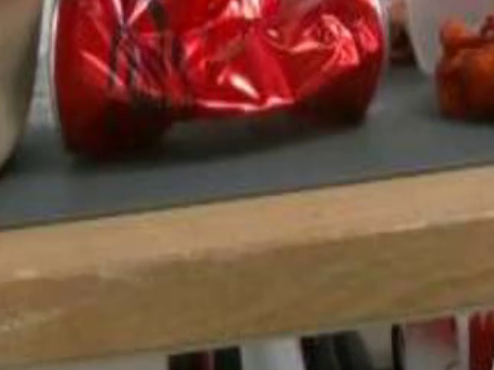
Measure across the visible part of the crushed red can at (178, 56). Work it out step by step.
Actual size ~ 13.0 cm
Edge pixels: (52, 67), (384, 40)
Size in the image = sqrt((384 - 52)**2 + (67 - 40)**2) = 333 px
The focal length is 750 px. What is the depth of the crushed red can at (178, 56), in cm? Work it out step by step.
Distance from the camera = focal length * actual size / size in the image = 750 * 13.0 / 333 = 29.3 cm
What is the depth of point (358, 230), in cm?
22.0
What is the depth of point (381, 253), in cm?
21.9
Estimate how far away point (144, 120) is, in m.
0.290
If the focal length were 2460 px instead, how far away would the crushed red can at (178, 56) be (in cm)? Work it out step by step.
Distance from the camera = focal length * actual size / size in the image = 2460 * 13.0 / 333 = 96.0 cm
